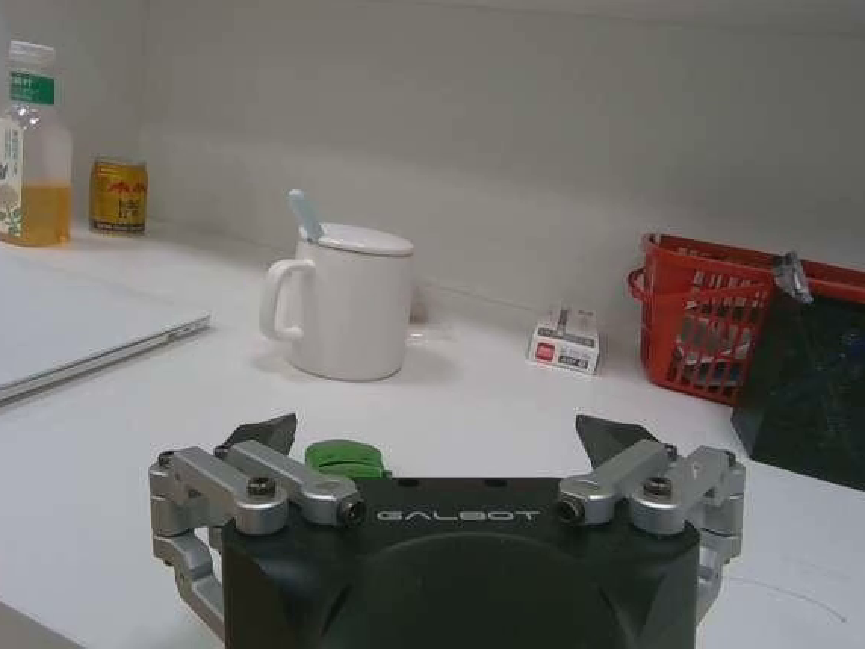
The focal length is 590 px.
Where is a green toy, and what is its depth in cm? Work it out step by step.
Position in the image: (348, 456)
Edge pixels: (305, 449), (385, 467)
Span in pixels = √((385 - 305)² + (467 - 449)²) = 82 px
Actual span ≈ 3.9 cm
Distance from the camera = focal length × actual span / span in pixels = 590 × 3.9 / 82 = 28.1 cm
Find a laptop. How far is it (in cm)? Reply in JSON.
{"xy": [38, 339], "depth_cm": 36.1}
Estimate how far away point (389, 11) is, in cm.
69.1
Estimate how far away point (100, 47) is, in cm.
76.1
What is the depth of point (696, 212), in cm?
61.7
